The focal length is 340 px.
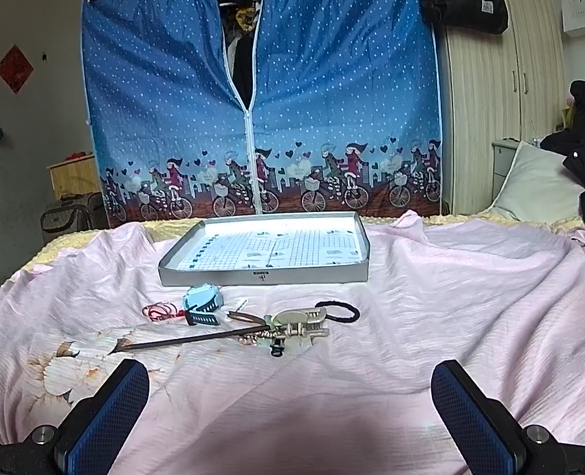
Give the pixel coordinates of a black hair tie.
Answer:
[339, 311]

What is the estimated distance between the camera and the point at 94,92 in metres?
1.241

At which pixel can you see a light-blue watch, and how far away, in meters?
(202, 303), 0.426 meters

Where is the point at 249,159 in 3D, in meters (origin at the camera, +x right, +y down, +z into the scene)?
(-0.166, -0.308, 1.289)

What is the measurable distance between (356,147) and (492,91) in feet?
2.305

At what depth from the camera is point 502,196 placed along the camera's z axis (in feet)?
2.906

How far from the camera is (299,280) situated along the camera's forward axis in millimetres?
501

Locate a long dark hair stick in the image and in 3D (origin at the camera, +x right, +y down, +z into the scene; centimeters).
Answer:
[187,341], at (-10.9, 10.6, 32.5)

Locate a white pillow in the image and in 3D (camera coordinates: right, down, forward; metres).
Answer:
[540, 192], at (0.717, -0.147, 0.777)

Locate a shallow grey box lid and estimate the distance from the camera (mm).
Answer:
[264, 275], 502 mm

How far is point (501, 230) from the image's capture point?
589 mm

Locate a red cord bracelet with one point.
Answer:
[161, 310]

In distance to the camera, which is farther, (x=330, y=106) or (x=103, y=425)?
(x=330, y=106)

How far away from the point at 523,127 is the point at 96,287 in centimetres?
167.0

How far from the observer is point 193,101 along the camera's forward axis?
1.237 metres

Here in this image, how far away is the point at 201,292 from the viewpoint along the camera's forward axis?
449mm

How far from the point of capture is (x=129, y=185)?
4.467 feet

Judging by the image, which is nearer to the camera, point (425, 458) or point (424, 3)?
point (425, 458)

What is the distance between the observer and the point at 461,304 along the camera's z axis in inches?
15.58

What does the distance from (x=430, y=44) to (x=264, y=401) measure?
142.0 cm

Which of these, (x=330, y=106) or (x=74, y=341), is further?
(x=330, y=106)

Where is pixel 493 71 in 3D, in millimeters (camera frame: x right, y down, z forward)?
(875, -753, 1155)

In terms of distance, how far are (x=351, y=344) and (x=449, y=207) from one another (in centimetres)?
126.8
